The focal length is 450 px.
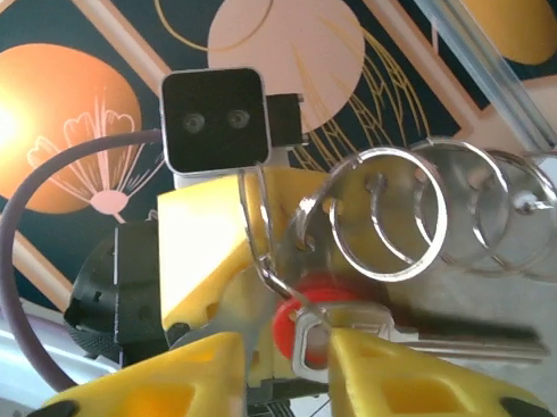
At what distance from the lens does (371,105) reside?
0.738 m

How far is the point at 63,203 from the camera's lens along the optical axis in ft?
2.312

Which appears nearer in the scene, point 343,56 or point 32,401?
point 32,401

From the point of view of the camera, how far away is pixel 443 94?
0.747 meters

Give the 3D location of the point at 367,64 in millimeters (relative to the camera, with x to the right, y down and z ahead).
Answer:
(146, -237, 726)

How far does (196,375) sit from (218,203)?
0.124 feet

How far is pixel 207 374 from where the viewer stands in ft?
0.239

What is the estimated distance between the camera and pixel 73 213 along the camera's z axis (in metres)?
0.709

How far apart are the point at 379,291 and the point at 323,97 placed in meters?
0.660

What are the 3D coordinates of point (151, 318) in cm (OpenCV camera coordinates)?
(-4.4, 3.8, 15.9)

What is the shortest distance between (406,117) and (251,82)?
61.6 cm

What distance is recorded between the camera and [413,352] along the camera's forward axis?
0.079 meters

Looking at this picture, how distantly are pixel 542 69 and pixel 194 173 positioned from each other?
66.7 cm

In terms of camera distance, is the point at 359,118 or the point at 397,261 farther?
the point at 359,118

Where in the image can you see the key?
(305, 345)

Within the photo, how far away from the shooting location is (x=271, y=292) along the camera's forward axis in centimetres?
9.5

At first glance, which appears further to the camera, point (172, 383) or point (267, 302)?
point (267, 302)

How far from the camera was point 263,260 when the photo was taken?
9.1cm
